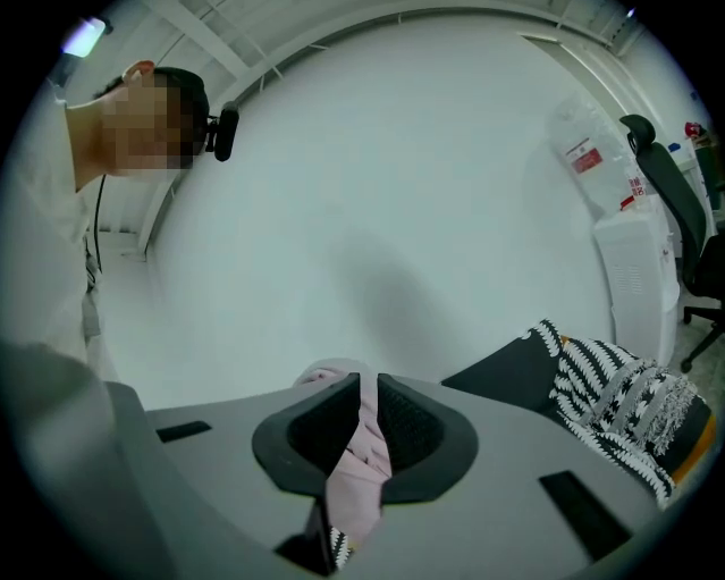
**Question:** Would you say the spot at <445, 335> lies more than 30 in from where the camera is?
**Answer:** nope

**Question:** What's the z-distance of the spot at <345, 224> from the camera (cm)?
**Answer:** ~66.4 cm

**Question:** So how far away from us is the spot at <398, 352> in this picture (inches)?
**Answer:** ~25.1 in

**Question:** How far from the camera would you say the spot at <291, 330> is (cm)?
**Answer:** ~74.0 cm

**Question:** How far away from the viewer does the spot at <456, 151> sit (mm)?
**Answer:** ~531 mm

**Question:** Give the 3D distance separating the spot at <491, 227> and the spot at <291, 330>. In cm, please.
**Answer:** ~93.2 cm

